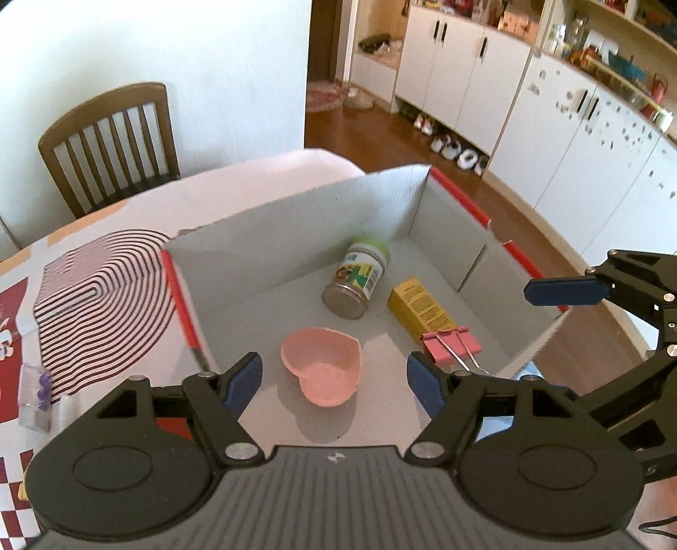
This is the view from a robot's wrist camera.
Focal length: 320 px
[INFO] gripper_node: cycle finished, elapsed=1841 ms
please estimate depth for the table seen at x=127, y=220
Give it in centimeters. 38.0 centimeters, roughly.
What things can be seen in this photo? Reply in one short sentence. There is an open box holding a pink heart-shaped dish, a green-lidded jar, a small yellow box and a pink binder clip, with a wooden chair, white cabinets and shoes behind it.
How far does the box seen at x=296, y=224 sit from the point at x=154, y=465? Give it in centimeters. ~26.0 centimeters
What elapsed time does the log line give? 1841 ms
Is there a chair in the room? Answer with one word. Yes
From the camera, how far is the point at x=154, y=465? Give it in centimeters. Roughly 4.8 centimeters from the viewpoint.
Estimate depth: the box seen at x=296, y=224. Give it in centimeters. Around 29.2 centimeters.
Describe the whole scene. A black robot gripper is held over an open white box with red edges, which has a few small items inside it. The box sits on a table with a patterned covering. Behind it are a wooden chair, a dark wood floor and a row of white cabinets with shoes beneath them.
